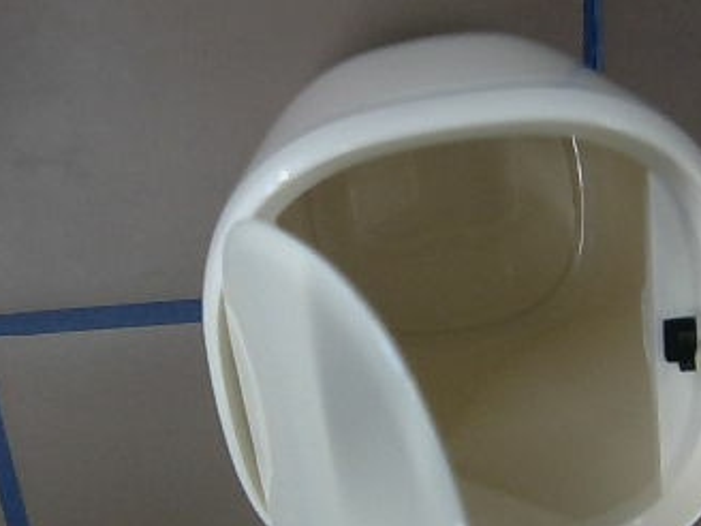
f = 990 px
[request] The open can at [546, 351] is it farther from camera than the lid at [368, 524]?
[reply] yes
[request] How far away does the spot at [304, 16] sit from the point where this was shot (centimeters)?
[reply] It's 33.6cm away.
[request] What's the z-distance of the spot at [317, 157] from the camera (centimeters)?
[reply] Around 21.8cm.
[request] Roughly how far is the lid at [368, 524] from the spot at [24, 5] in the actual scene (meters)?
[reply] Somewhere around 0.226m.
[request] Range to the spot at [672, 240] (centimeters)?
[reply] Somewhere near 22.8cm.
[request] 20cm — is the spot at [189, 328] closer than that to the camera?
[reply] no
